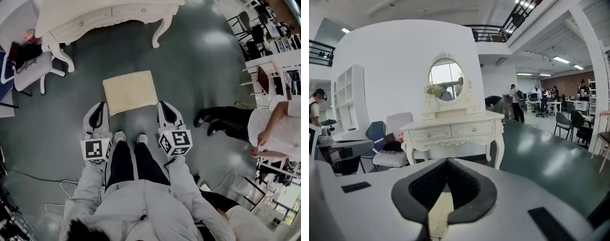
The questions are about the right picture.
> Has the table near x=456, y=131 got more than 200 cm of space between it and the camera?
no
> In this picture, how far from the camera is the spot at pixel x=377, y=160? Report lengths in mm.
~687 mm
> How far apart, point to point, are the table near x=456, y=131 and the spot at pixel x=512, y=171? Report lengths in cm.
~92.5 cm
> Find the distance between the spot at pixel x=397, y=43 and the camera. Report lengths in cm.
~83.2 cm
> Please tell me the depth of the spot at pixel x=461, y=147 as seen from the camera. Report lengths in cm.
~124.2 cm
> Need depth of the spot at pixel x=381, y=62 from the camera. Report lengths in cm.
~87.6 cm
